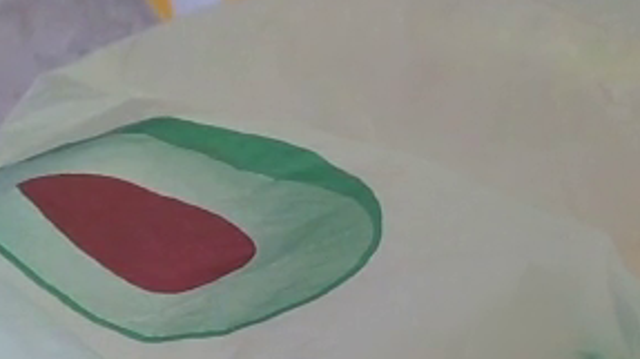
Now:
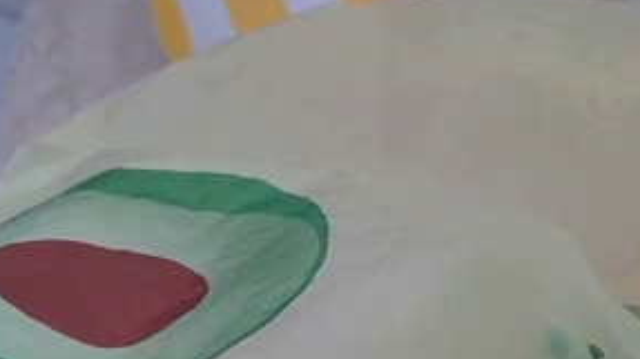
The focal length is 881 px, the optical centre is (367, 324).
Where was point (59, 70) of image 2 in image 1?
out of view
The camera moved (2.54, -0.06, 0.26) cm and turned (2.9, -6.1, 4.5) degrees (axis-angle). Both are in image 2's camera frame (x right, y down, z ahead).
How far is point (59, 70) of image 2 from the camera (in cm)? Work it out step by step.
In image 1: out of view, so can't triangulate
Estimated depth ≈ 59.9 cm
